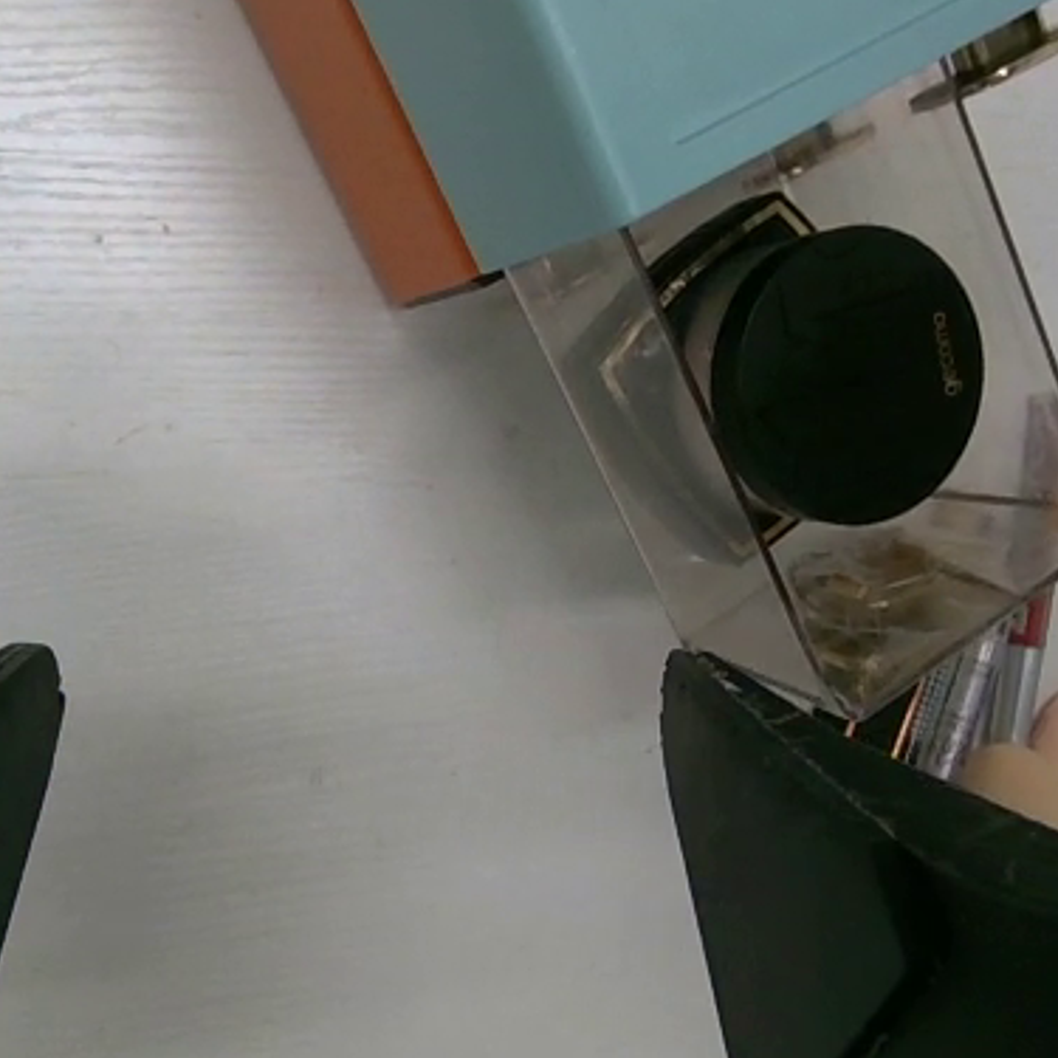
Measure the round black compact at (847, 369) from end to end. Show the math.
Physical size ~ 6.1 cm
Edge pixels: (847, 227), (847, 523)
Size in the image = 523 - 227 = 296 px
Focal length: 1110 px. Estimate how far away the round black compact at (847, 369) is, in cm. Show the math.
Distance from the camera = focal length * physical size / size in the image = 1110 * 6.1 / 296 = 22.9 cm
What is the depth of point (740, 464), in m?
0.229
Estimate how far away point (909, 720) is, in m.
0.384
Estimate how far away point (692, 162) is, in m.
0.191
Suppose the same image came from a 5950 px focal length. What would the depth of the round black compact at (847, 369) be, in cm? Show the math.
Distance from the camera = focal length * physical size / size in the image = 5950 * 6.1 / 296 = 122.6 cm
